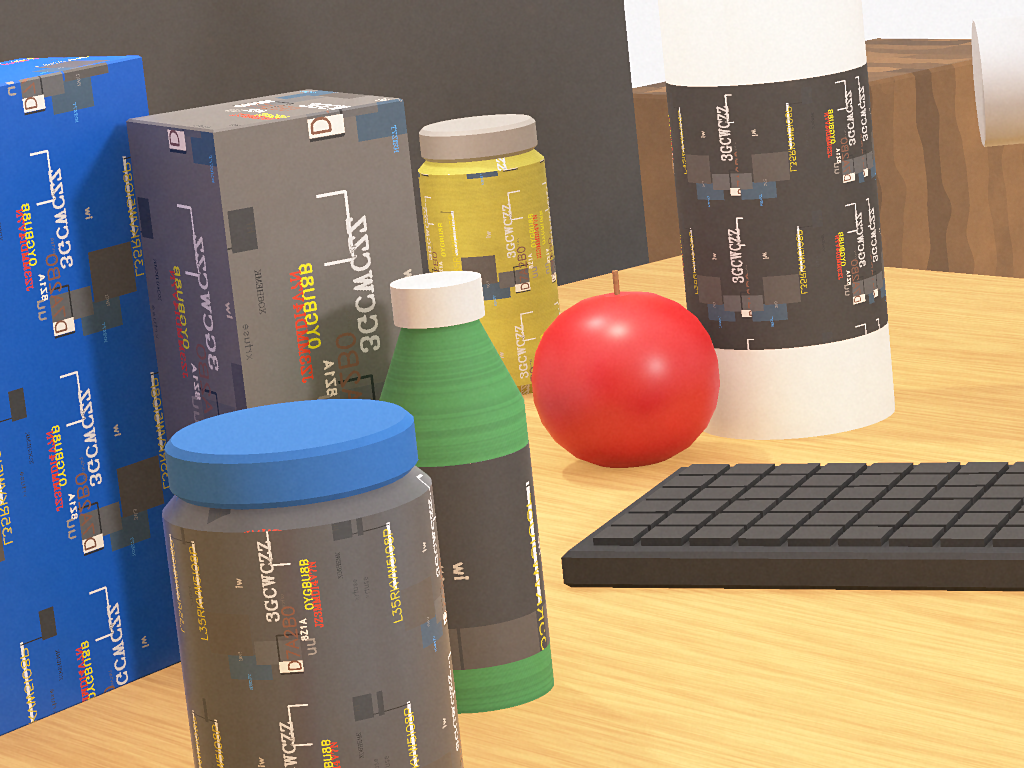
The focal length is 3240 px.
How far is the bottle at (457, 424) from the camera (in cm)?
107.3
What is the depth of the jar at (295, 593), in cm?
87.9
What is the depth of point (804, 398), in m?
1.402
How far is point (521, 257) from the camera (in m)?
1.538
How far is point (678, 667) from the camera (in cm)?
109.1
